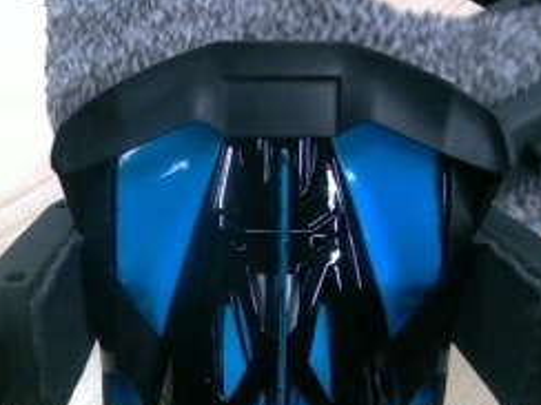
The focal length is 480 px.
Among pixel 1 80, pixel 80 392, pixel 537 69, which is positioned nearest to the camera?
pixel 537 69

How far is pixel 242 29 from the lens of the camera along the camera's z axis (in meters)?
0.109

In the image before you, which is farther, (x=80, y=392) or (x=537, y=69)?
(x=80, y=392)

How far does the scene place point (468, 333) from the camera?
7.9cm

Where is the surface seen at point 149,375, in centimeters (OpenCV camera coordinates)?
(-1.9, 2.7, 7.3)

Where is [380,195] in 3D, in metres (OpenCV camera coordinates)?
(0.015, -0.001, 0.070)

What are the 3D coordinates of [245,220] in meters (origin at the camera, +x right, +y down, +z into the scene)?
(-0.004, 0.003, 0.070)

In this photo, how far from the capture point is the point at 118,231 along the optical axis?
7.0 centimetres

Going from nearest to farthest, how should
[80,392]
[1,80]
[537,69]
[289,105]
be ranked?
[289,105]
[537,69]
[80,392]
[1,80]

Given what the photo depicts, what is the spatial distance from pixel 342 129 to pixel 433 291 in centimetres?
2.8

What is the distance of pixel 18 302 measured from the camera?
5.9 cm

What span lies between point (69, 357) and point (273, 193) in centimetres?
3.9

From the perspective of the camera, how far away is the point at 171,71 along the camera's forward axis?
0.065 m

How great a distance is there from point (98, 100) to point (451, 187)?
5.2cm

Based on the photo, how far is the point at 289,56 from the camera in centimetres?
6.6

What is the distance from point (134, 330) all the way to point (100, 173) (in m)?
0.024

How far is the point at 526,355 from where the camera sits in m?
0.066

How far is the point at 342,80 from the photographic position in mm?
67

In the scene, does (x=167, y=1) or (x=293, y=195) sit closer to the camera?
(x=293, y=195)

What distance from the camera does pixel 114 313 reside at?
7.2 centimetres

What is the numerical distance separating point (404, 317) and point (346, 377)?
12 mm
